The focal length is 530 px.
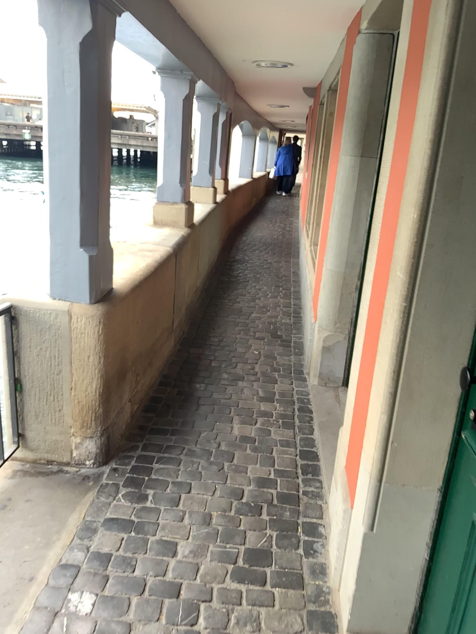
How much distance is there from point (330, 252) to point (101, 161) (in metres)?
1.56

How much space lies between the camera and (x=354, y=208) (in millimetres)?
2906

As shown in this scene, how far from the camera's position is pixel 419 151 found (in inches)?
50.7

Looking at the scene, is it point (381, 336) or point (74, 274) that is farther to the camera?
point (74, 274)

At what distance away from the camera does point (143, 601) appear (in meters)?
1.67

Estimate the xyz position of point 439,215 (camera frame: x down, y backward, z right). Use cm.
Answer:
(-22, -121, 46)

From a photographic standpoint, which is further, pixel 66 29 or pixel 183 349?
pixel 183 349

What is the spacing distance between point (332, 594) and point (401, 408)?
803 millimetres

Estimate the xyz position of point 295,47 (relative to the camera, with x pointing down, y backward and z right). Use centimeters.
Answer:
(-203, -409, 45)

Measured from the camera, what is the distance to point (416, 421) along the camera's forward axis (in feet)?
4.44

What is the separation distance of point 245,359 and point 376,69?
1926 mm

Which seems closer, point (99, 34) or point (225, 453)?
point (99, 34)

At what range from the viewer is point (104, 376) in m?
2.33

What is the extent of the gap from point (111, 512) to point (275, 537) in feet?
2.09

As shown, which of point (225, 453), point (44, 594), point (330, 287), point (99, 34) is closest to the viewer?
point (44, 594)

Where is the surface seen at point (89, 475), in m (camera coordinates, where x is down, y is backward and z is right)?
(0.71, -2.28, -0.63)

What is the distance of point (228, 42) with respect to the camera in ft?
13.5

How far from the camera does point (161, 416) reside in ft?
9.22

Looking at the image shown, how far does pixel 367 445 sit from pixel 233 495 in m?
0.84

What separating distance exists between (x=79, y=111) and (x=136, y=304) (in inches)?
38.8

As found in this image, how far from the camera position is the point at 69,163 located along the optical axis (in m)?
1.99

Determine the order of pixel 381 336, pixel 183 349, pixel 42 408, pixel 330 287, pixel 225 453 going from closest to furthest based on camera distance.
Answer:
pixel 381 336 → pixel 42 408 → pixel 225 453 → pixel 330 287 → pixel 183 349

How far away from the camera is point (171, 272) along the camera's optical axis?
3383 mm
